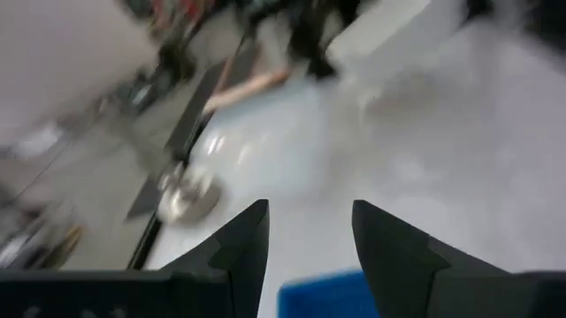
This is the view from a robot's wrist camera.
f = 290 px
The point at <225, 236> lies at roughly 7.4 cm from the camera.
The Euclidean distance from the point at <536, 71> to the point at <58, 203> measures 422.7 cm.
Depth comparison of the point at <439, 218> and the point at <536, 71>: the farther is the point at <536, 71>.
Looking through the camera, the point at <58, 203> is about 330.9 cm away.
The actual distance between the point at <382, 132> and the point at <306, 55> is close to 29.6 cm.
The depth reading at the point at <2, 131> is 33.0 cm.
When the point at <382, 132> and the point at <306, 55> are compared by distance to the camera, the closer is the point at <382, 132>.
